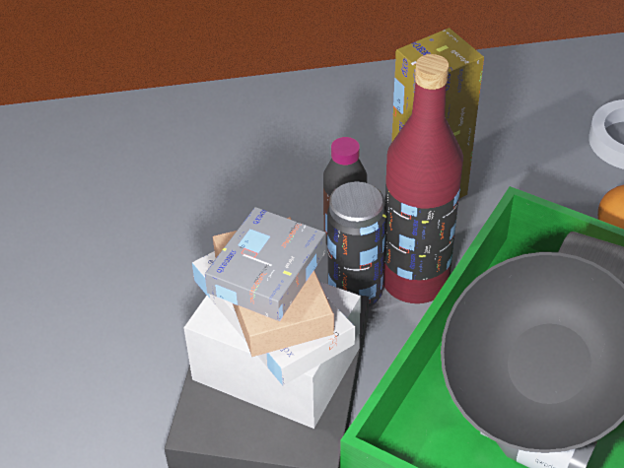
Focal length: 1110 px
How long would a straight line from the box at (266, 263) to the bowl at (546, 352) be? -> ~29.7 centimetres.
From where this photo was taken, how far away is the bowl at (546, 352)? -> ~107.1 centimetres.
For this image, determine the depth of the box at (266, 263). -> ~97.7 centimetres.
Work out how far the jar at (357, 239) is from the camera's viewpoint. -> ~112.1 centimetres.
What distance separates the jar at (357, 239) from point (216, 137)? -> ~35.4 centimetres.
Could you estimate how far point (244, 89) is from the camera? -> ~146.9 centimetres.
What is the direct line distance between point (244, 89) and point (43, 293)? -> ~40.6 centimetres.
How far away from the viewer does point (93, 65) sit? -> ~283.2 centimetres.
